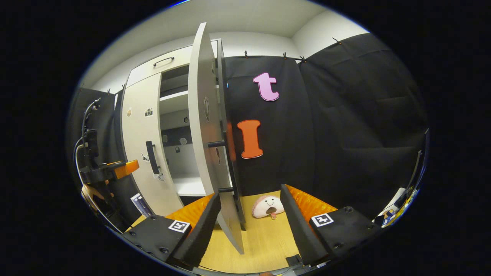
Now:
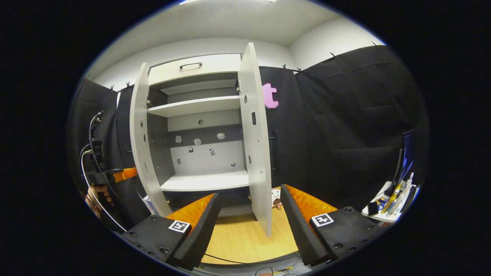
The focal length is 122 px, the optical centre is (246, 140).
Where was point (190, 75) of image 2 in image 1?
[163, 71]
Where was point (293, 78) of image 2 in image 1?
[295, 67]
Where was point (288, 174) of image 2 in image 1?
[292, 177]
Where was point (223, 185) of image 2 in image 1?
[200, 192]
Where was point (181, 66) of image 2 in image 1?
[155, 64]
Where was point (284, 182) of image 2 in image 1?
[285, 183]
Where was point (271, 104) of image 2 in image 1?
[270, 96]
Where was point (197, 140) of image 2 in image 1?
[183, 139]
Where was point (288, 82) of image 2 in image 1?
[289, 71]
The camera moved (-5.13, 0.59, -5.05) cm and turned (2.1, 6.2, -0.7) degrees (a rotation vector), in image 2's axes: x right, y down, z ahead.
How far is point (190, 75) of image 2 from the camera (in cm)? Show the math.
Same point in image 1: (163, 71)
Lens distortion: too large to triangulate
Depth by eye: about 17.5 cm
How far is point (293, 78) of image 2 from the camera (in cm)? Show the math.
Same point in image 1: (295, 67)
Lens distortion: too large to triangulate
Depth by eye: about 43.7 cm
